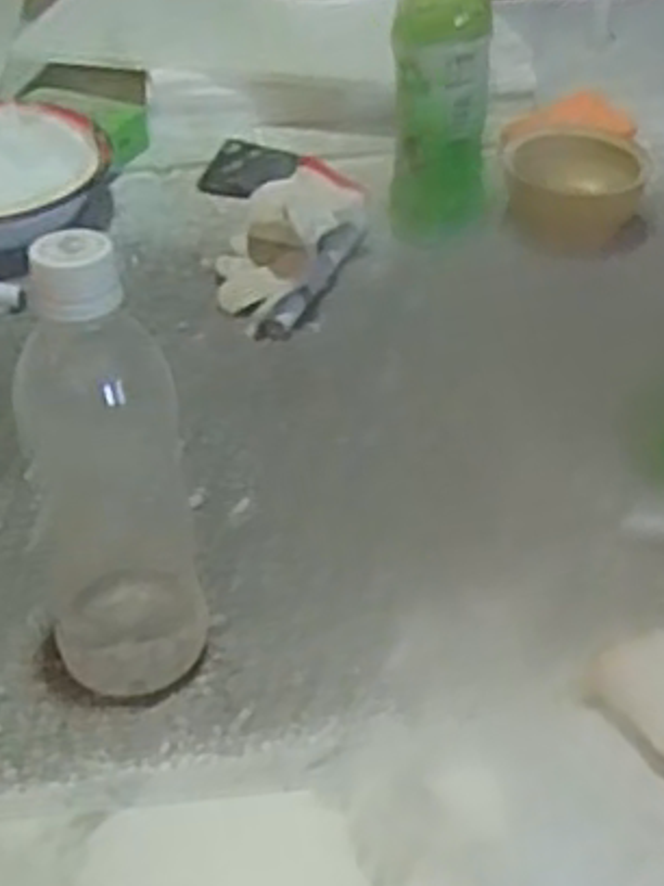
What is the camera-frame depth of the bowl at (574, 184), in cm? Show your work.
Edge pixels: (503, 180), (647, 180)
Real span across the line of sight: about 9.5 cm
Span in pixels = 647 - 503 = 144 px
Focal length: about 1310 px
Depth = focal length * real span / span in pixels = 1310 * 9.5 / 144 = 86.4 cm
